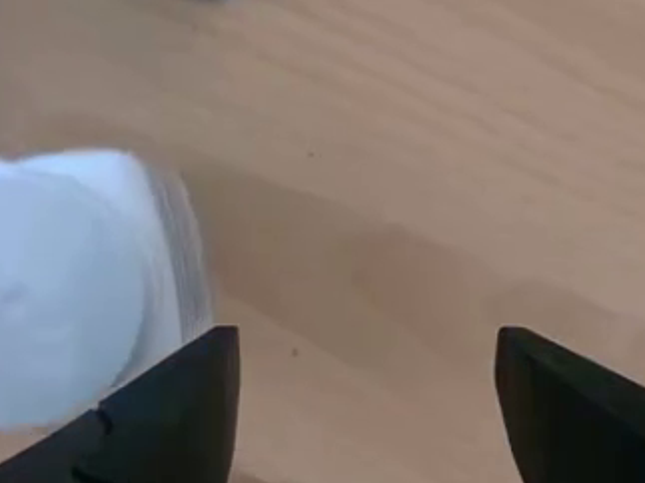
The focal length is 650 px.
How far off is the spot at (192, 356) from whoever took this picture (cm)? 9.1 cm.
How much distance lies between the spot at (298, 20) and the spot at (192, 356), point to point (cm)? 11.8 cm.
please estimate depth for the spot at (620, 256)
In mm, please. 186 mm.
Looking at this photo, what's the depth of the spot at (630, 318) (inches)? 7.4 in.
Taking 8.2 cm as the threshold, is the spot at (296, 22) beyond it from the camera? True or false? True.
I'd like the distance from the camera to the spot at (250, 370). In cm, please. 18.2 cm.
